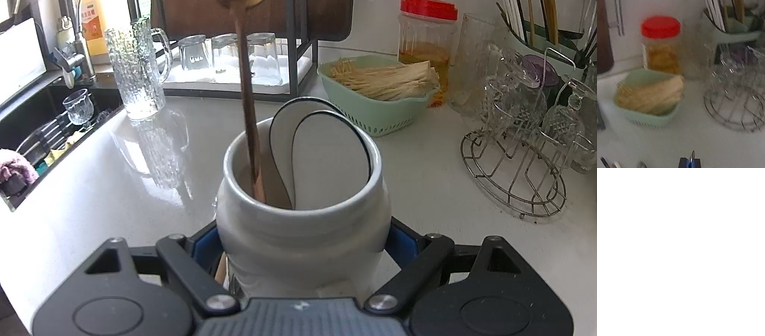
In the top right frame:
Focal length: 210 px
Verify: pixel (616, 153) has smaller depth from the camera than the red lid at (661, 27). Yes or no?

yes

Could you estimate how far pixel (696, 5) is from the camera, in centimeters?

approx. 54 centimeters

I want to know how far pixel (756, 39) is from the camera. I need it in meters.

approx. 0.56 meters

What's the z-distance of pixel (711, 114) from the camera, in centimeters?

approx. 48 centimeters

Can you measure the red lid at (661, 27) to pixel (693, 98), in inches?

approx. 8 inches

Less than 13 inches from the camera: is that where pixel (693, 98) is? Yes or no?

no

